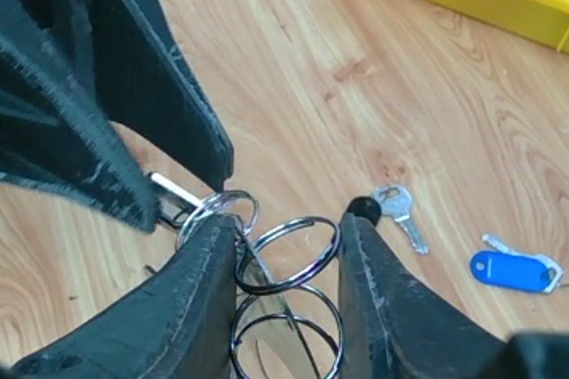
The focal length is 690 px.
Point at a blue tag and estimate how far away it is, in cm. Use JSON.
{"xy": [515, 272], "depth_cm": 42.4}
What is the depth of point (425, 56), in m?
0.530
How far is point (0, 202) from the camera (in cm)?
44.1
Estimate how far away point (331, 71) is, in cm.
51.7
